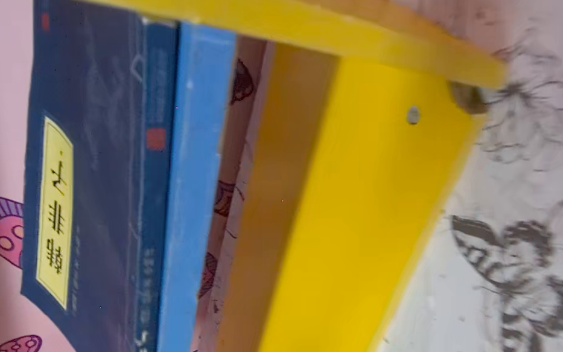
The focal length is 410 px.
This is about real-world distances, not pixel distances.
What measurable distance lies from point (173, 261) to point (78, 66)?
86 millimetres

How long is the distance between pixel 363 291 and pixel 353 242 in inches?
1.25

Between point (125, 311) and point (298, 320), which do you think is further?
point (298, 320)

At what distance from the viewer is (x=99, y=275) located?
0.194 m

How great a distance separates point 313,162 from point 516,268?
0.550 ft

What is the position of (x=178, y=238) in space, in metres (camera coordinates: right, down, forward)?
(-0.033, 0.021, 0.150)

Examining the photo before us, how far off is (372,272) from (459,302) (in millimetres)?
64

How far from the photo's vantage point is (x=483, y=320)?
0.629 feet

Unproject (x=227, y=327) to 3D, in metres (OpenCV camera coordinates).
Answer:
(-0.057, 0.161, 0.475)

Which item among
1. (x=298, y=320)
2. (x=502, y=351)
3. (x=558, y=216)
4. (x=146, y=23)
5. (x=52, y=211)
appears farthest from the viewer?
(x=298, y=320)

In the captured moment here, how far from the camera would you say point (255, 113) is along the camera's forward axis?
0.421m

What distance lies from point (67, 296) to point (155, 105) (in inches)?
6.11

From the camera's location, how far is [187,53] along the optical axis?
12.3 cm

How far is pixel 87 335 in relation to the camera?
0.222 meters

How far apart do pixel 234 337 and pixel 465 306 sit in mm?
309

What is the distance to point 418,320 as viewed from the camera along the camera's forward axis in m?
0.234

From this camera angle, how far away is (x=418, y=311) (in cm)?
23.4

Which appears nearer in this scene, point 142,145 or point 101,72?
point 142,145

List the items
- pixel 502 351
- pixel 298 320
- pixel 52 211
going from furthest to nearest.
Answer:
1. pixel 298 320
2. pixel 52 211
3. pixel 502 351

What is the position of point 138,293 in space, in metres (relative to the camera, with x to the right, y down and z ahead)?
(-0.048, 0.039, 0.157)

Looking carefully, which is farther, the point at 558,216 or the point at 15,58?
the point at 15,58

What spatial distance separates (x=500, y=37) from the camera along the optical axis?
7.24 inches

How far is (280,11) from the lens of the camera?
0.123 m
